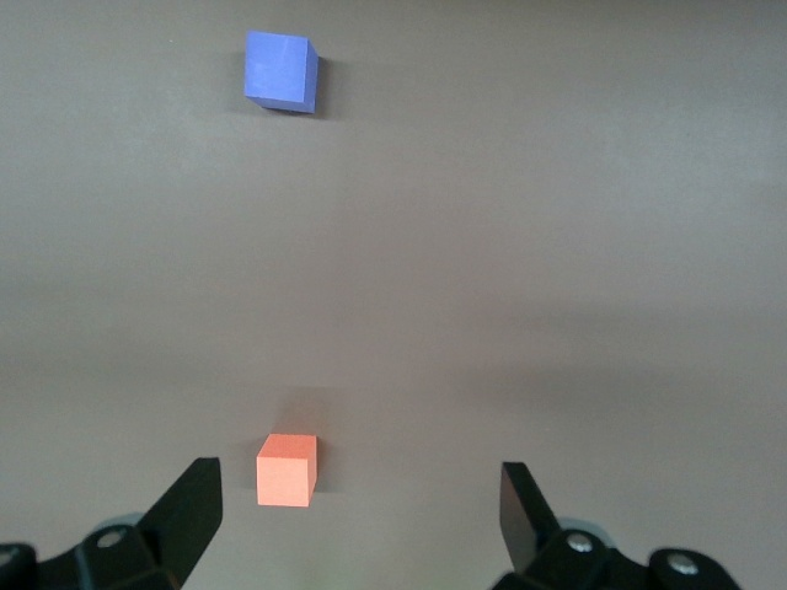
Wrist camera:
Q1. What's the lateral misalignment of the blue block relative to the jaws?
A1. Centering the tool tip on the blue block calls for a sideways translation of 0.099 meters left.

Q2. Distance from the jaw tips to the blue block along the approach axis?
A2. Looking down the gripper's axis, the fingertips are behind the blue block by 0.327 meters.

